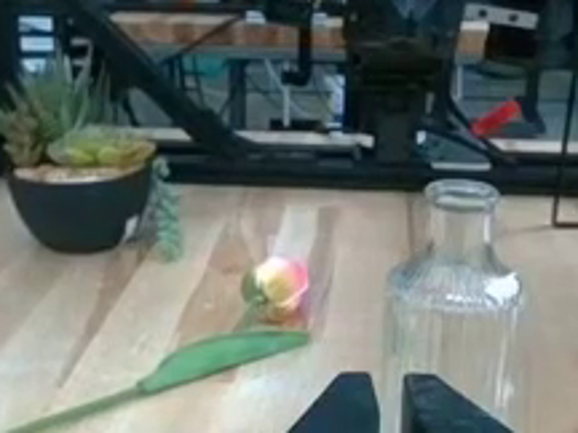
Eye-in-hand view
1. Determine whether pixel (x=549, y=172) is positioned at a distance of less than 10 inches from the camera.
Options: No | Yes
No
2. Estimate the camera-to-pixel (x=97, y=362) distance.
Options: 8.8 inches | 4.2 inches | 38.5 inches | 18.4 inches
18.4 inches
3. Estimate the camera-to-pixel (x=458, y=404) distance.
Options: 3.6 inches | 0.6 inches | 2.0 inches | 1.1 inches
3.6 inches
